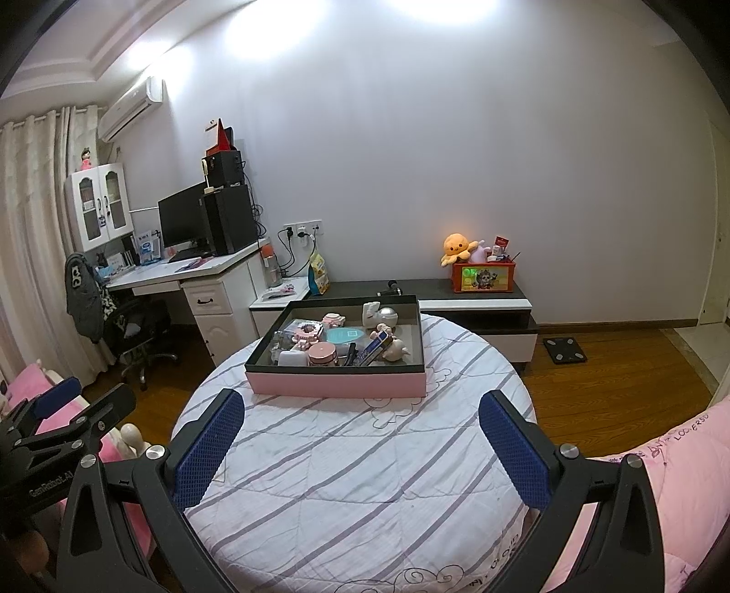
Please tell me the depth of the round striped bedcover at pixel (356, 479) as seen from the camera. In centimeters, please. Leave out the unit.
27.9
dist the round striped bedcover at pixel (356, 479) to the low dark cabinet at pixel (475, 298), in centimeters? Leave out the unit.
118.7
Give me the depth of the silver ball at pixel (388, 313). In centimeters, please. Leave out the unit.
53.9
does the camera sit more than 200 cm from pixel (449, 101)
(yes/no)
no
